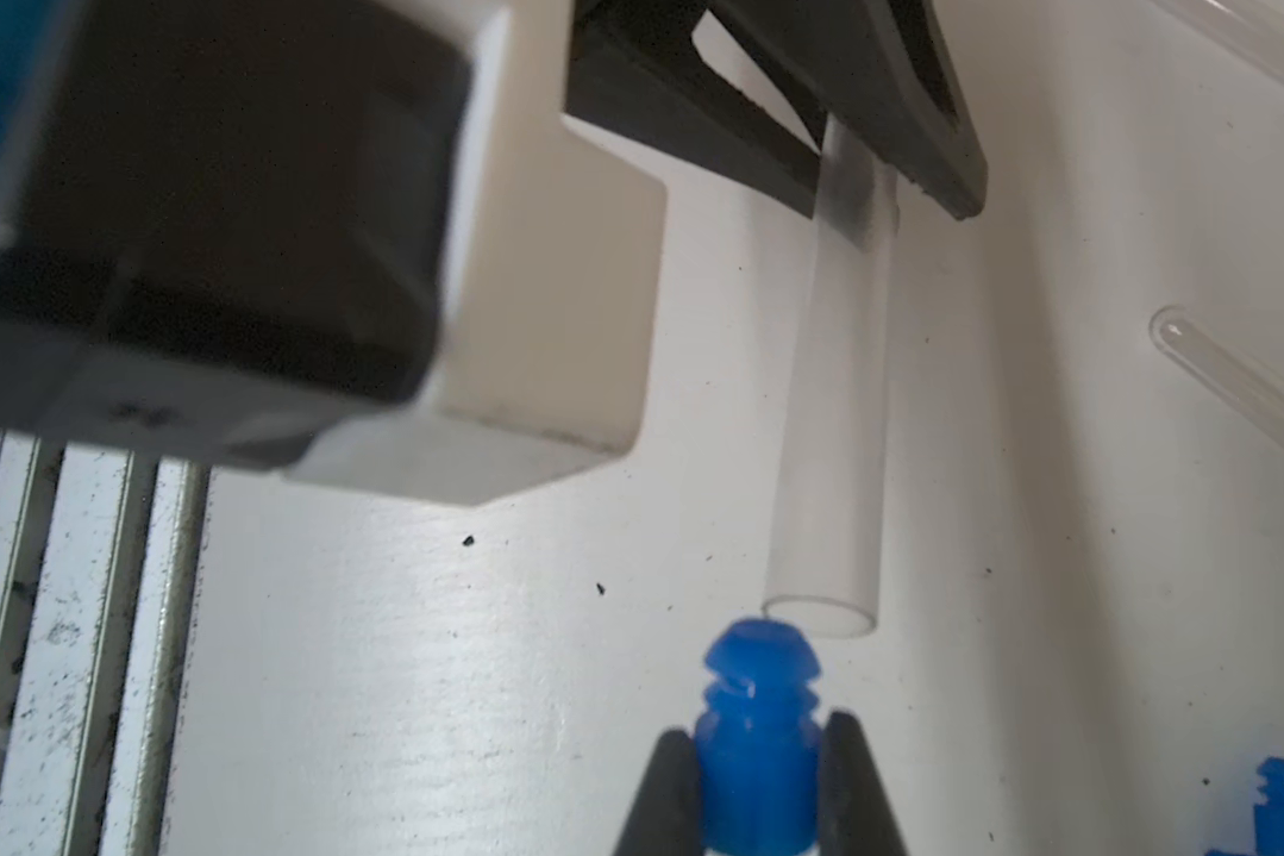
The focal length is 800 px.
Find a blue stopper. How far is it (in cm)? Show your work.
Pixel: (753, 732)
Endpoints: (695, 740), (819, 740)
Size in the image = 819 - 695 = 124 px
Actual size ≈ 1.4 cm
Distance = focal length · actual size / size in the image = 800 · 1.4 / 124 = 9.0 cm
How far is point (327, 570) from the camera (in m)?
0.23
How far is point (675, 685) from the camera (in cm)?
21.6
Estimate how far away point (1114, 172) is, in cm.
25.6
